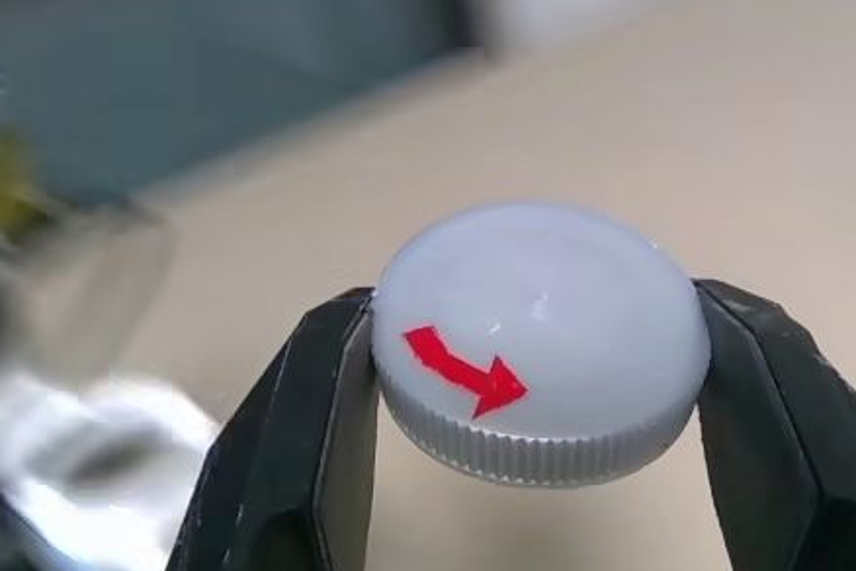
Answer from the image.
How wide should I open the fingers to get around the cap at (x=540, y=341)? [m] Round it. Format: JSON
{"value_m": 0.05}
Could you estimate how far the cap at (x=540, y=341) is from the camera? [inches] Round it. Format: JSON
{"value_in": 5}
